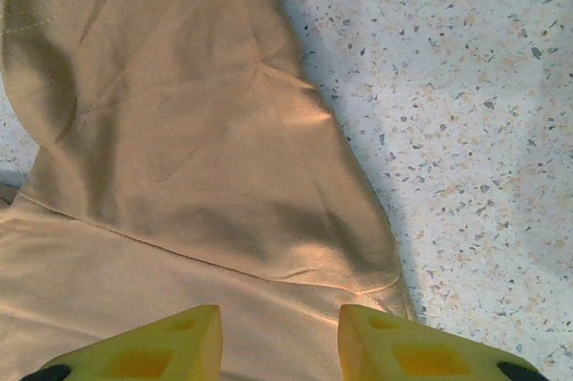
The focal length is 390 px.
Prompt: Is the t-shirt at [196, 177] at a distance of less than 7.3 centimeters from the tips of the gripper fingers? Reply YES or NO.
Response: NO

